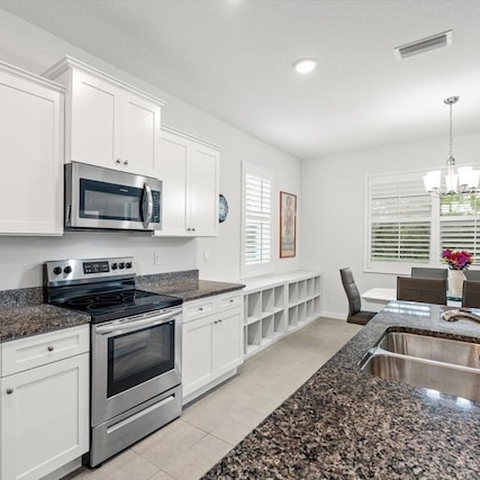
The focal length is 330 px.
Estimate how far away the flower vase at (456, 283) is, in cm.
339.8
